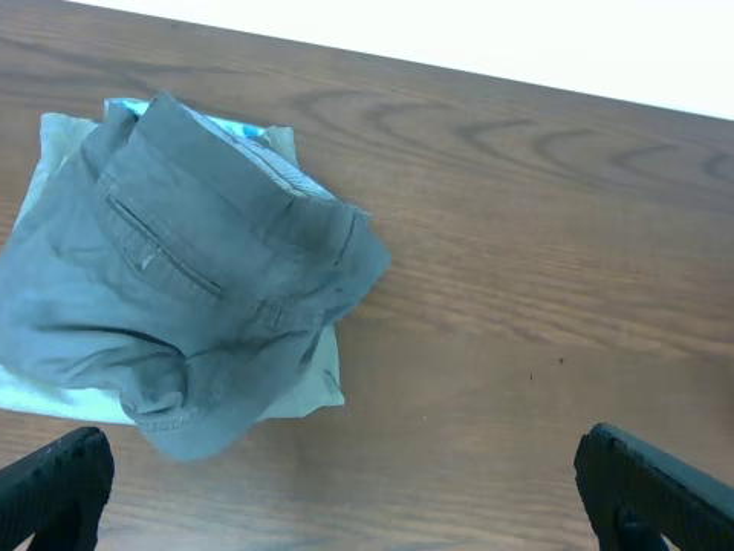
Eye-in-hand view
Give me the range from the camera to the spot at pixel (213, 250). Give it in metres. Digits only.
0.384
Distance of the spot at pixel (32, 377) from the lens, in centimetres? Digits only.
34.5
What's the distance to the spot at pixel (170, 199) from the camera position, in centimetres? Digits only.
38.8
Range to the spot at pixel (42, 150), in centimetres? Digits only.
45.9
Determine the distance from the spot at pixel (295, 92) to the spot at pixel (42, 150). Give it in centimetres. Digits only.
26.8
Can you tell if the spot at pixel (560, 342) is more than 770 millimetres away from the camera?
No.
